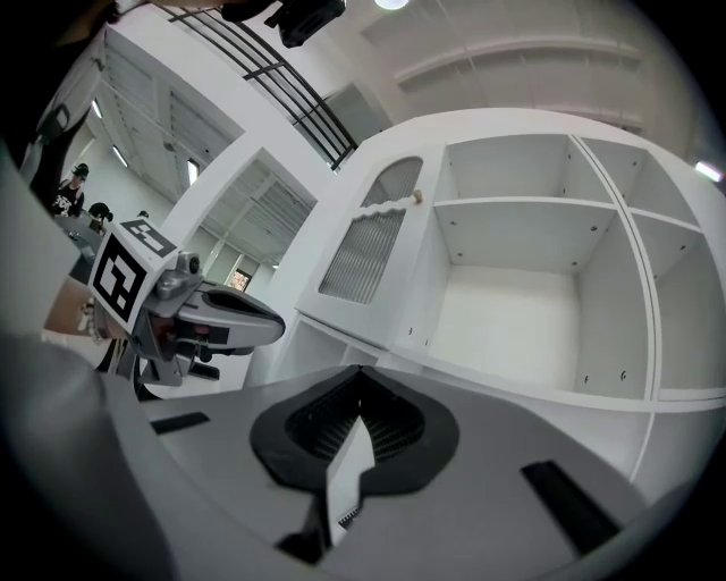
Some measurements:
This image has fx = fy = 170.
(1) need distance the surface at (513, 262) to the surface at (262, 161)
Give it in mm. Tell me briefly.
Solution: 2079 millimetres
(2) What's the distance between the surface at (270, 204) and the surface at (278, 358) in mm? Tell me briefly.
Solution: Estimated: 2680 millimetres.
(3) What's the camera's distance to the surface at (262, 161) in mm? Tell me briefly.
Solution: Estimated at 1358 millimetres.
(4) How far from the camera would you say the surface at (270, 204) is in mm? Answer in a sentence.
Solution: The depth is 2333 millimetres.
